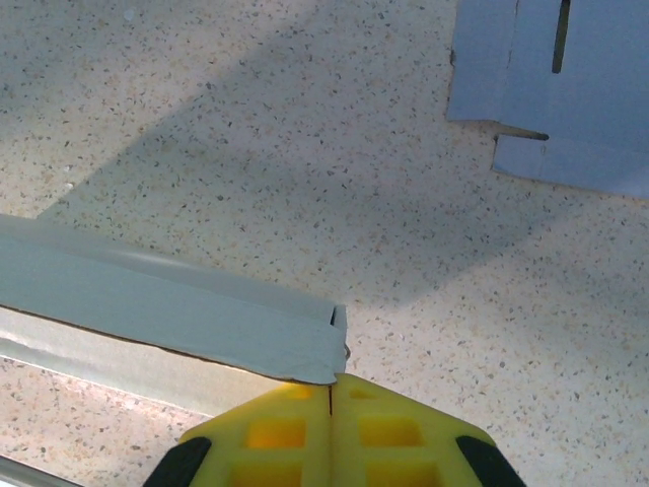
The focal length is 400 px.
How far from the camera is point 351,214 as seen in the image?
251 mm

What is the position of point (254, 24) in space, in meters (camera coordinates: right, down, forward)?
(-0.048, -0.148, 0.261)

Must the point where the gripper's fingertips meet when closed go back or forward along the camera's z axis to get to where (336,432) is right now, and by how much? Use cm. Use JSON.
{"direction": "back", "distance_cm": 2.8}

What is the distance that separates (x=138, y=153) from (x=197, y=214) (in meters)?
0.055

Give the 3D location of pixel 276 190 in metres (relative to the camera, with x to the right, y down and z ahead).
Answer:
(-0.031, -0.036, 0.251)

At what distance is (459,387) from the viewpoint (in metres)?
0.243

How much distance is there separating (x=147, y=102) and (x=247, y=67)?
6.9cm

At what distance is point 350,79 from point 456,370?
0.648ft

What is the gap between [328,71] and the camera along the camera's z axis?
0.851 ft

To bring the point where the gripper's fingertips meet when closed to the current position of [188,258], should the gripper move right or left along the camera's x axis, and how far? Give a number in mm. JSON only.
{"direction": "left", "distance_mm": 87}

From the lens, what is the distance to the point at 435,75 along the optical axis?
26.1cm

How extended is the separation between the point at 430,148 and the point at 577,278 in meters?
0.125

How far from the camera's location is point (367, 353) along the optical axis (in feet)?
0.798

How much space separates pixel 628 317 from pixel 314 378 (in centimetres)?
25.5

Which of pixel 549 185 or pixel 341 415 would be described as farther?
pixel 549 185

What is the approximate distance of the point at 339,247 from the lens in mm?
249

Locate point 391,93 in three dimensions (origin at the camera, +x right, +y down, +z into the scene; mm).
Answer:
(43, -101, 259)

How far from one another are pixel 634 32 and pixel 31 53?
386 millimetres

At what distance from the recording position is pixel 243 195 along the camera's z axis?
25.0cm

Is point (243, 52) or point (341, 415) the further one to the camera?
point (243, 52)

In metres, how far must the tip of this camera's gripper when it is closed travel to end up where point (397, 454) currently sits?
0.035

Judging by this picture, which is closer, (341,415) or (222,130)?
(341,415)

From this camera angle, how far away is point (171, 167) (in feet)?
0.822

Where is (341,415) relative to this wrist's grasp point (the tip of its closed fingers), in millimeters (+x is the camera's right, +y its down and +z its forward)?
(1, -5, -23)

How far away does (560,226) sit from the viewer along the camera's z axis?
0.254 metres
